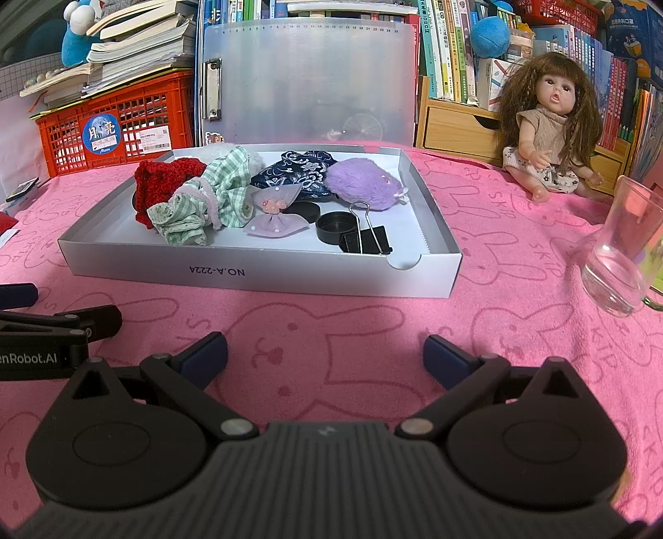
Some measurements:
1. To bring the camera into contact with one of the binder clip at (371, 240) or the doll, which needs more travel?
The doll
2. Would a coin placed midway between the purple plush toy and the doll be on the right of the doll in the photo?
No
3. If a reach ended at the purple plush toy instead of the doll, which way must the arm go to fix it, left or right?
Right
